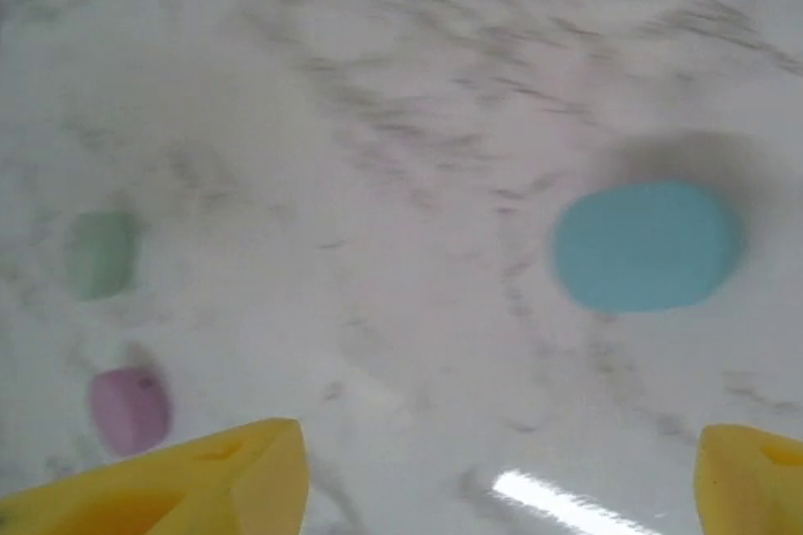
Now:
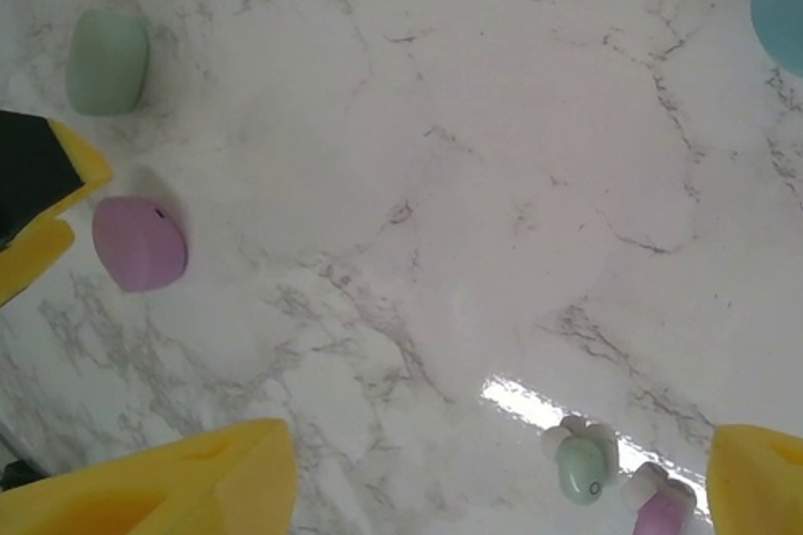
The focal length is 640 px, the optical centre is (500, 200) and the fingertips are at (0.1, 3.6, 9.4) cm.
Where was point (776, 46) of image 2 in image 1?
[569, 287]
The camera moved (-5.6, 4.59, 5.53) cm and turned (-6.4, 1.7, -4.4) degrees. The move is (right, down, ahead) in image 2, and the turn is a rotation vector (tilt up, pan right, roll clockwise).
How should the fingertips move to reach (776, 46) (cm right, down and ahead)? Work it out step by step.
Same point in image 1: (569, 287)
Lens distortion: small
With the camera's turn undone = (569, 287) rotated by (6.4, -1.7, 4.4) degrees = (545, 219)
Parallax in x = 545 - 776 = -231 px
Pixels from centre = 545 - 500 = 45 px
Depth = (focal length * move right - pixels from centre * move ahead) / parallax = (640 * (-5.6) - 45 * 5.53) / (-231) = (-3584 - 248.85) / (-231) = -3832.85 / (-231) = 16.6 cm
Right of the camera = (x - centre x) * depth / focal length = (776 - 500) * 16.6 / 640 = 7.2 cm
Down from the camera = (y - centre y) * depth / focal length = (46 - 200) * 16.6 / 640 = -4.0 cm
From the fingertips = (right, down, depth) - fingertips = (7.2, -4.0, 16.6) - (0.1, 3.6, 9.4) = (7.1, -7.6, 7.2) cm
Between the fingers? no
